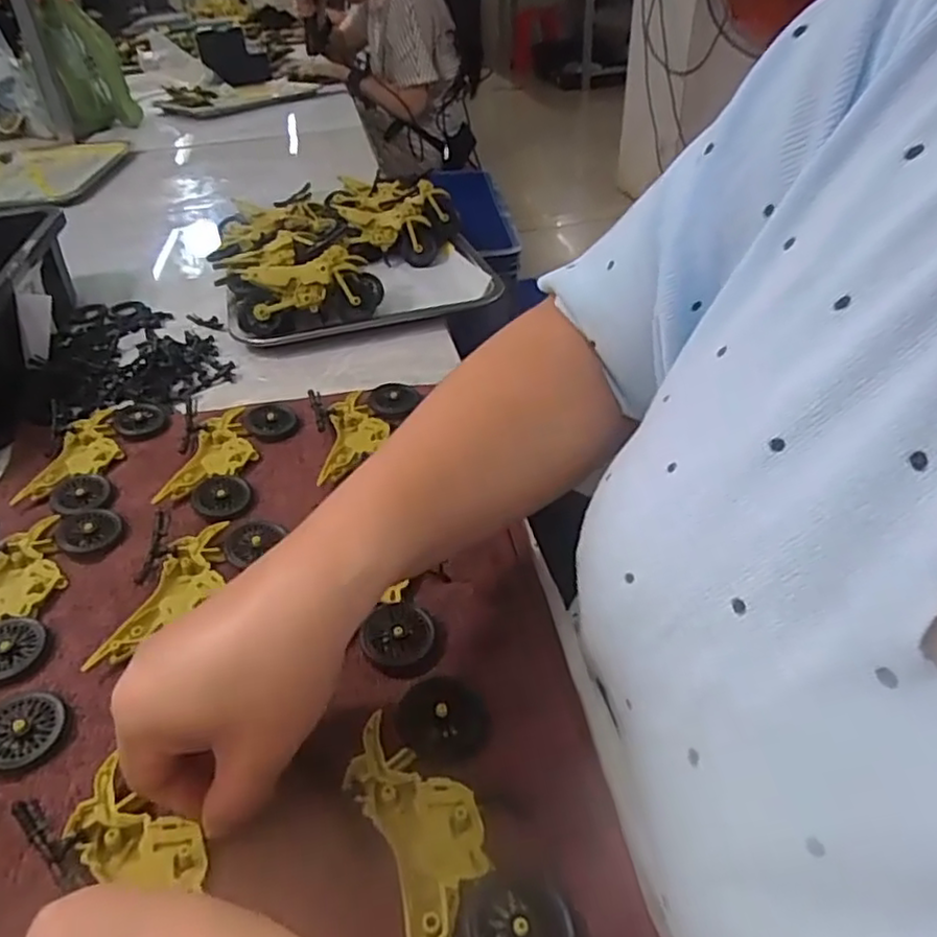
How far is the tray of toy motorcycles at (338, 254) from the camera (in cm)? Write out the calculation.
Opposite edges: (230, 331), (501, 280)
Physical size ~ 29.6 cm
Size in the image = sqrt((501 - 230)**2 + (331 - 280)**2) = 276 px
Focal length ~ 690 px
Depth = focal length * physical size / size in the image = 690 * 29.6 / 276 = 74.0 cm
